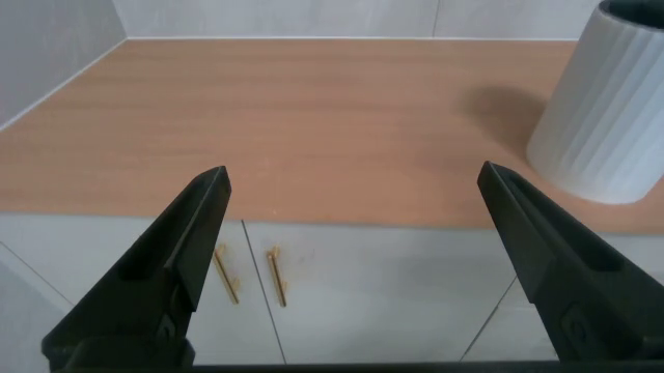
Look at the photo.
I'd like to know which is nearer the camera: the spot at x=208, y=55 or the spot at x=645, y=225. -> The spot at x=645, y=225.
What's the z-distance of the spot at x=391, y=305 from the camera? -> 23.3 inches.
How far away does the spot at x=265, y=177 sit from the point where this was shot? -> 18.6 inches.
